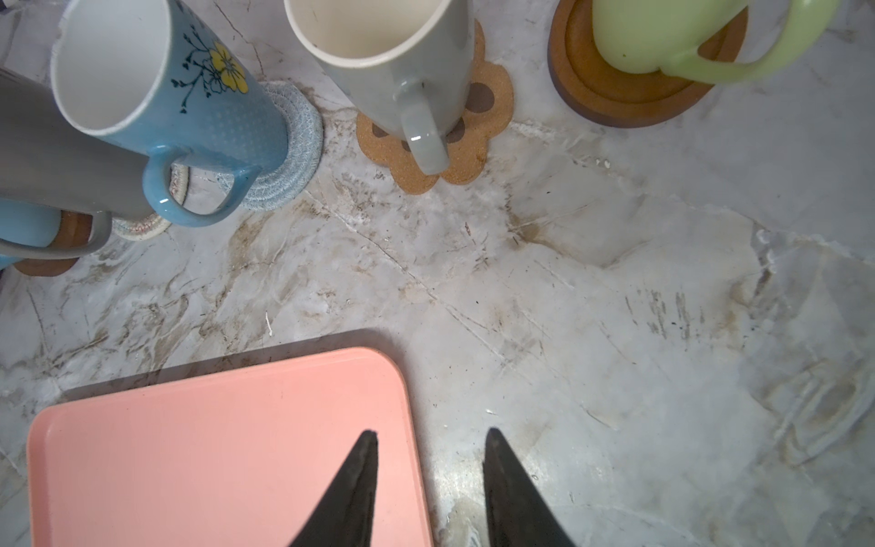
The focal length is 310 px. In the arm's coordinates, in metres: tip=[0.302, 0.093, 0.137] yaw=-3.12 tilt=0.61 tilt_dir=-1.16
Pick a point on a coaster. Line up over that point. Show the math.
Coaster: at (487, 115)
Spot straight below the gripper: (474, 365)
Offset right in the image ~ 0.014 m
Offset up in the image ~ 0.164 m
Image right, in the arm's axes = (cos(yaw), sin(yaw)) = (cos(-3.12), sin(-3.12)) = (-1.000, -0.022)
Image up, in the arm's axes = (-sin(yaw), cos(yaw)) = (0.022, -1.000)
Move = offset right * image right + offset up * image up = 0.014 * (-1.000, -0.022) + 0.164 * (0.022, -1.000) = (-0.010, -0.164) m
Goal = tip + move = (0.302, 0.093) + (-0.010, -0.164) = (0.292, -0.071) m
Distance to move = sqrt((-0.010)**2 + (-0.164)**2) = 0.164 m
Lined up already (within 0.02 m)? 0.164 >= 0.02, so no
